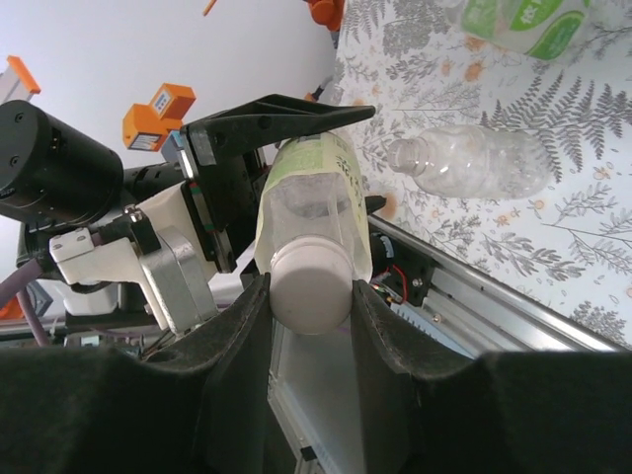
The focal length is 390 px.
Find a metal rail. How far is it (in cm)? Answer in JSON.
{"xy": [494, 297], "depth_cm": 42.0}
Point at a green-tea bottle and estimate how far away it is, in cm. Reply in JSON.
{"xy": [314, 202], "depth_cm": 17.1}
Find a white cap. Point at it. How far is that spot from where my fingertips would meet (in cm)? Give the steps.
Where the fingertips would meet: pixel (313, 285), depth ≈ 14.9 cm
White cap: pixel (310, 286), depth ≈ 13.8 cm
Ahead = object depth - fingertip depth = 13.8 - 14.9 = -1.1 cm
Right of the fingertips ≈ -0.1 cm
Down from the fingertips ≈ -0.1 cm
Straight-line distance = sqrt(ahead^2 + right^2 + down^2) = sqrt((-1.1)^2 + (-0.1)^2 + (-0.1)^2) = 1.1 cm
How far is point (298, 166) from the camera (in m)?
0.186
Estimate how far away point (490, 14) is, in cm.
29.0
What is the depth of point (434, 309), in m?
0.496
